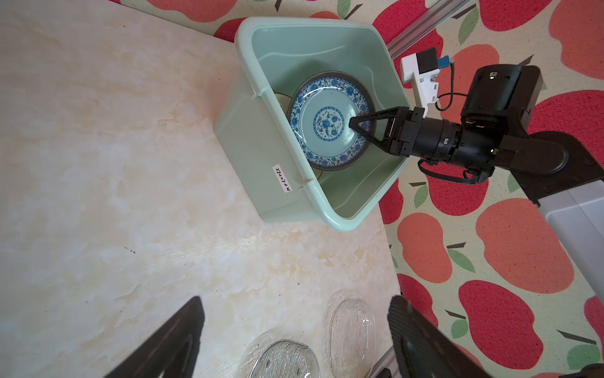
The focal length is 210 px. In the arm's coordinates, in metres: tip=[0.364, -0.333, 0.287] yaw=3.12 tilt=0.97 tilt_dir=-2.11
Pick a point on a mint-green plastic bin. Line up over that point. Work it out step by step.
Mint-green plastic bin: pixel (286, 49)
Going straight down, the gripper lands at: (184, 278)
Gap right in the image ≈ 0.063 m
Gap up in the image ≈ 0.292 m
Image right, in the arm's axes = (cos(yaw), sin(yaw)) = (cos(3.12), sin(3.12)) = (-1.000, 0.022)
Image up, in the arm's axes = (-sin(yaw), cos(yaw)) = (-0.022, -1.000)
Move = gap right × image right + gap up × image up = 0.063 × (-1.000, 0.022) + 0.292 × (-0.022, -1.000) = (-0.069, -0.291) m
Target = tip + move = (0.364, -0.333) + (-0.069, -0.291) = (0.295, -0.624) m
Length of the move = √((-0.069)² + (-0.291)²) = 0.299 m
Lined up before moving (within 0.02 m)? 0.299 ≥ 0.02, so no
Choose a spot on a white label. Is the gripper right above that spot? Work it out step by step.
White label: pixel (277, 169)
Going straight down, the gripper lands at: (184, 278)
Gap right in the image ≈ 0.071 m
Gap up in the image ≈ 0.129 m
Image right, in the arm's axes = (cos(yaw), sin(yaw)) = (cos(3.12), sin(3.12)) = (-1.000, 0.022)
Image up, in the arm's axes = (-sin(yaw), cos(yaw)) = (-0.022, -1.000)
Move = gap right × image right + gap up × image up = 0.071 × (-1.000, 0.022) + 0.129 × (-0.022, -1.000) = (-0.074, -0.127) m
Target = tip + move = (0.364, -0.333) + (-0.074, -0.127) = (0.290, -0.460) m
Length of the move = √((-0.074)² + (-0.127)²) = 0.147 m
Lined up (within 0.02 m)? 0.147 ≥ 0.02, so no
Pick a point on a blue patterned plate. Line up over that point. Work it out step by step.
Blue patterned plate: pixel (332, 97)
Going straight down, the gripper lands at: (184, 278)
Gap right in the image ≈ 0.160 m
Gap up in the image ≈ 0.266 m
Image right, in the arm's axes = (cos(yaw), sin(yaw)) = (cos(3.12), sin(3.12)) = (-1.000, 0.022)
Image up, in the arm's axes = (-sin(yaw), cos(yaw)) = (-0.022, -1.000)
Move = gap right × image right + gap up × image up = 0.160 × (-1.000, 0.022) + 0.266 × (-0.022, -1.000) = (-0.166, -0.262) m
Target = tip + move = (0.364, -0.333) + (-0.166, -0.262) = (0.198, -0.595) m
Length of the move = √((-0.166)² + (-0.262)²) = 0.310 m
Lined up before moving (within 0.02 m)? 0.310 ≥ 0.02, so no
